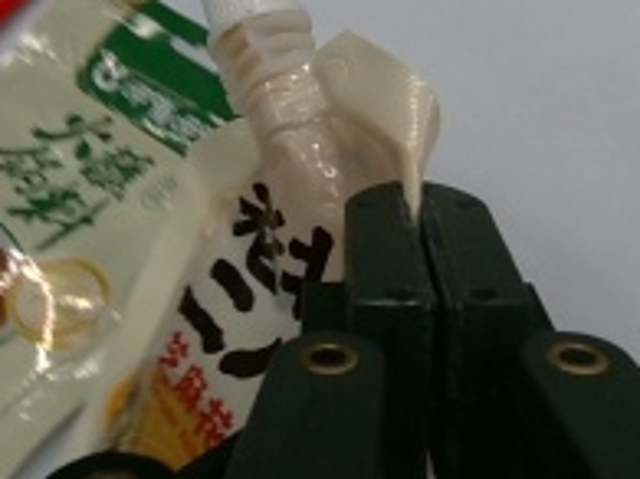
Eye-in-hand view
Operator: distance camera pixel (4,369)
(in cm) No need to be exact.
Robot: around 21 centimeters
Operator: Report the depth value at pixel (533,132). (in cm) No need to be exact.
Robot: around 28 centimeters
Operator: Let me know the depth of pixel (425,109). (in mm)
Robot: around 112 millimeters
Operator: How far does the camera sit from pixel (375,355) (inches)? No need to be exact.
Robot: around 3 inches
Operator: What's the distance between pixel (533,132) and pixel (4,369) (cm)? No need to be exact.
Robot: around 20 centimeters
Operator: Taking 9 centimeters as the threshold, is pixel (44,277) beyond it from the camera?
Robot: yes
